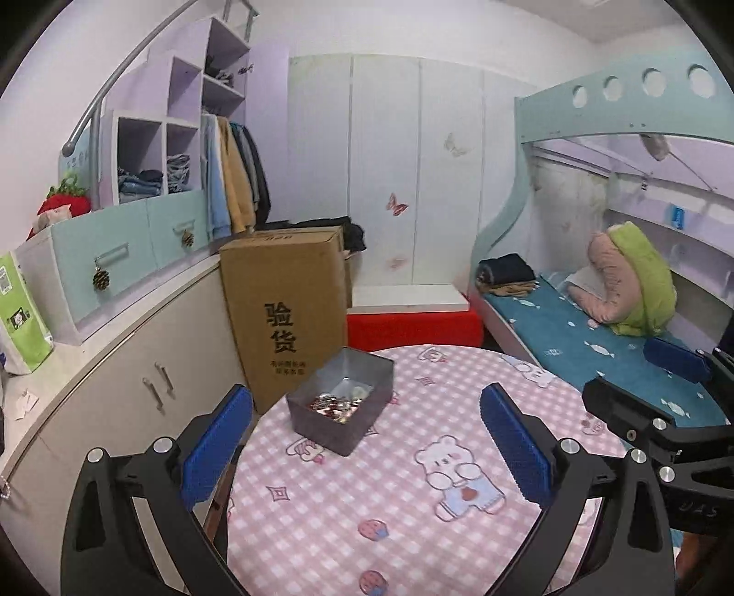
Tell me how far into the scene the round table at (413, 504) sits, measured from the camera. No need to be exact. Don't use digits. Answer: twenty-six centimetres
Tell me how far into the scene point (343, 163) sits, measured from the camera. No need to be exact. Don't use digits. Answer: one hundred forty-four centimetres
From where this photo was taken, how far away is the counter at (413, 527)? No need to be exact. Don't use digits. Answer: twenty-three centimetres
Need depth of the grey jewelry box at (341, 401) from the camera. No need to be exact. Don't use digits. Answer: forty-one centimetres
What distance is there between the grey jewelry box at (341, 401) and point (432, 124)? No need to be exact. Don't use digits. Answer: one hundred fifty-six centimetres
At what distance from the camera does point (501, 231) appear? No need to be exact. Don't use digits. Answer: one hundred fifty-nine centimetres
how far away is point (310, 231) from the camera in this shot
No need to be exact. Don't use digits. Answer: one hundred ten centimetres
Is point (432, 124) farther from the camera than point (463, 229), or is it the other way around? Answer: point (463, 229)
